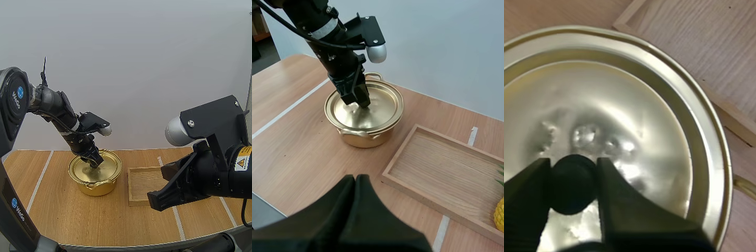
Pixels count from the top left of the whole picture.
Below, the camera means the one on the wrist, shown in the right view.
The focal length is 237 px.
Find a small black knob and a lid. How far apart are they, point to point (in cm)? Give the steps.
Small black knob: at (573, 189), depth ≈ 11.3 cm
Lid: at (608, 105), depth ≈ 14.2 cm
Gap in the image plane ≈ 4.5 cm
Depth gap = 14.2 − 11.3 = 2.9 cm
Straight-line distance = √(gap in the image plane² + depth gap²) = √(4.5² + 2.9²) = 5.4 cm
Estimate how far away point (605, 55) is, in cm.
13.8
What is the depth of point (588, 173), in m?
0.114
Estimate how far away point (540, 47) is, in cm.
13.6
